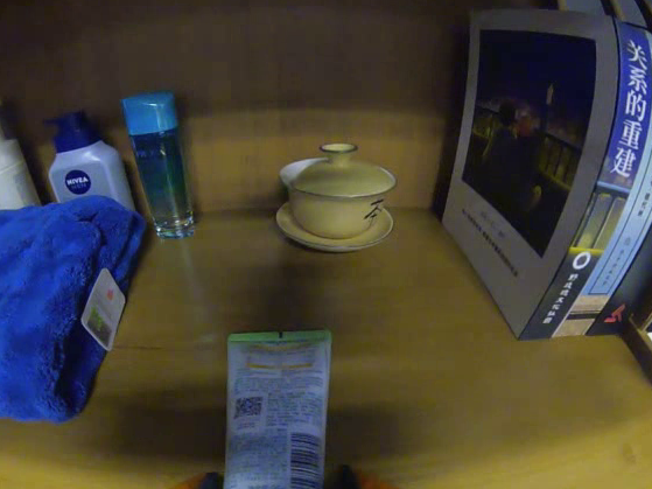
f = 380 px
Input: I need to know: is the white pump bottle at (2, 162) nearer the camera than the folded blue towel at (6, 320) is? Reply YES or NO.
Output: NO.
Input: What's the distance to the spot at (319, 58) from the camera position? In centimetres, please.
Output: 31.2 centimetres.
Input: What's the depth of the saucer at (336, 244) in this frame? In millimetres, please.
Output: 320 millimetres.
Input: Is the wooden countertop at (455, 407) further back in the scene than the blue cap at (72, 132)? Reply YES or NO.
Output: NO.
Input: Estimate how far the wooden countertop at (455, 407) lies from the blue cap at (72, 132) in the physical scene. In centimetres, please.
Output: 38.9 centimetres.
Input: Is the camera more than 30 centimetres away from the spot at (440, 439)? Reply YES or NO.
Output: NO.
